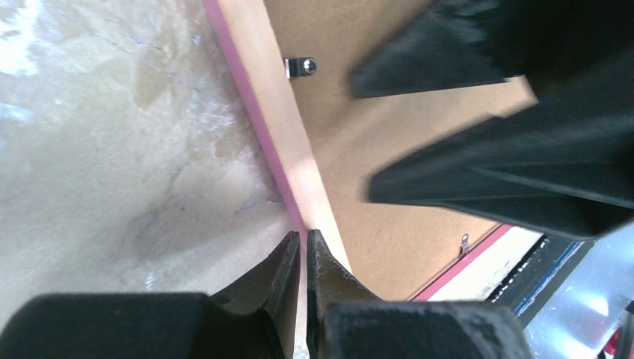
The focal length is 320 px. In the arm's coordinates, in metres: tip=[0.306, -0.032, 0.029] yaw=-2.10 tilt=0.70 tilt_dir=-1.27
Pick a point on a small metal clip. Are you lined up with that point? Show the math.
Small metal clip: at (300, 65)
Spot straight below the gripper: (287, 220)
Error right in the picture ~ 0.006 m
Error up in the picture ~ 0.074 m
Picture right, in the arm's axes = (cos(yaw), sin(yaw)) = (cos(-2.10), sin(-2.10)) = (-0.505, -0.863)
Picture up, in the arm's axes = (-sin(yaw), cos(yaw)) = (0.863, -0.505)
Move = error right * picture right + error up * picture up = 0.006 * (-0.505, -0.863) + 0.074 * (0.863, -0.505) = (0.061, -0.043) m
Goal = tip + move = (0.306, -0.032) + (0.061, -0.043) = (0.367, -0.075) m
Distance to move = sqrt(0.061**2 + (-0.043)**2) = 0.075 m
Lined up (within 0.02 m)? 0.075 >= 0.02, so no
